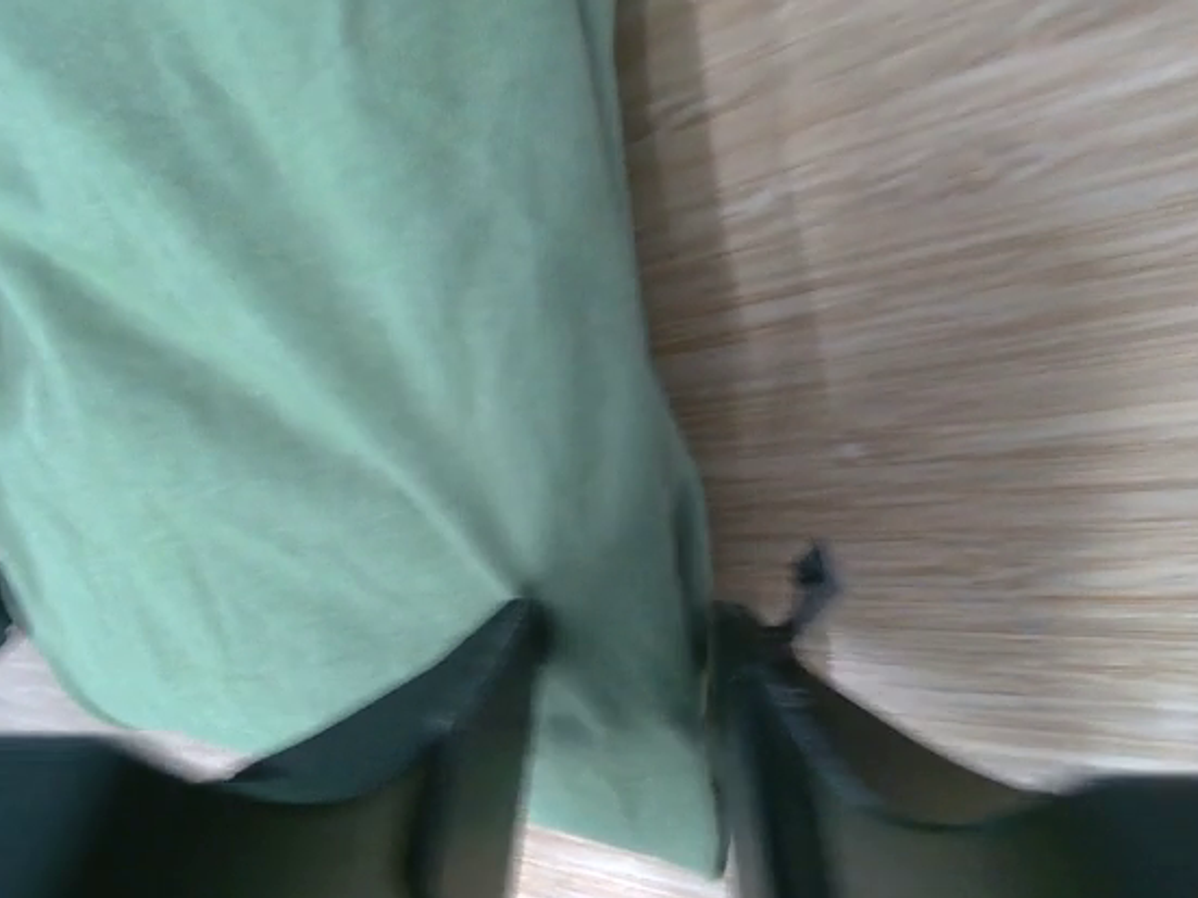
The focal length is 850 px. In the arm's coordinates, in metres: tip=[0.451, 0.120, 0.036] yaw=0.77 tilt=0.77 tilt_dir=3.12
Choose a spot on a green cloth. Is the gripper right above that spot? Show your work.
Green cloth: pixel (303, 390)
Going straight down, the gripper lands at: (622, 623)
Offset right in the picture ≈ -0.070 m
Offset up in the picture ≈ 0.034 m
Picture right, in the arm's axes = (cos(yaw), sin(yaw)) = (cos(0.77), sin(0.77)) = (0.718, 0.696)
Picture up, in the arm's axes = (-sin(yaw), cos(yaw)) = (-0.696, 0.718)
Move = offset right × picture right + offset up × picture up = -0.070 × (0.718, 0.696) + 0.034 × (-0.696, 0.718) = (-0.074, -0.024) m
Goal = tip + move = (0.451, 0.120) + (-0.074, -0.024) = (0.377, 0.096) m
Length of the move = √((-0.074)² + (-0.024)²) = 0.078 m
Lined up (within 0.02 m)? 0.078 ≥ 0.02, so no
